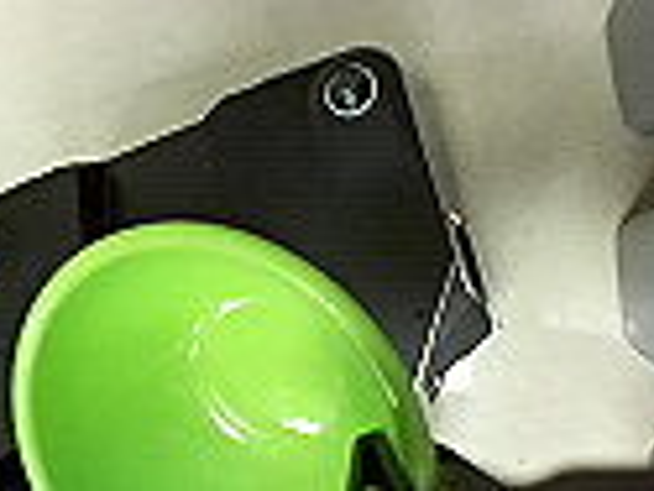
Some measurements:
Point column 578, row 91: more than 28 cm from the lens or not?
yes
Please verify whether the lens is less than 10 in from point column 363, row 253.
no
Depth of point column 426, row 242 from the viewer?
Roughly 43.6 cm.
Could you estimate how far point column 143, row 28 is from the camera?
Approximately 90.1 cm.
